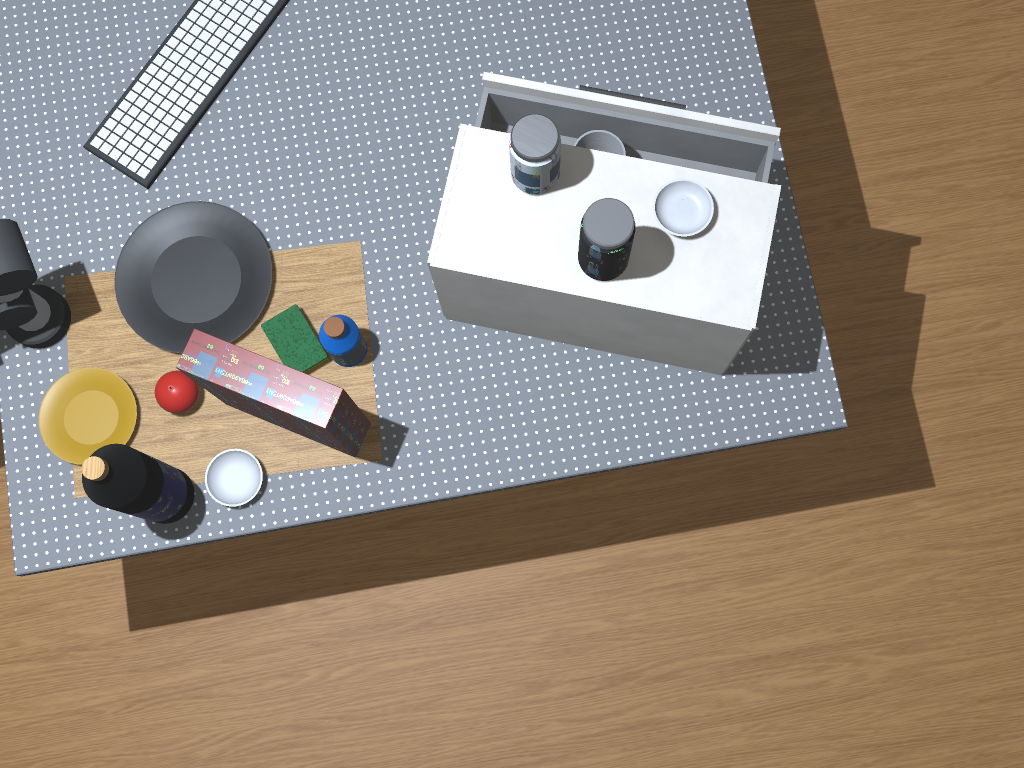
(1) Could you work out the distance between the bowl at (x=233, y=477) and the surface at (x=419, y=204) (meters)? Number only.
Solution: 0.52
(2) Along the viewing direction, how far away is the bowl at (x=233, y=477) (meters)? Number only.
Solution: 1.88
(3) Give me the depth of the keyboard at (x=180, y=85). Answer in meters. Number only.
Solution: 2.00
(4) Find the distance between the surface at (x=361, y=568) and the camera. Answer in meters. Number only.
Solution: 2.48
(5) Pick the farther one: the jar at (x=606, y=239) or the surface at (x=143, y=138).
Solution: surface at (x=143, y=138)
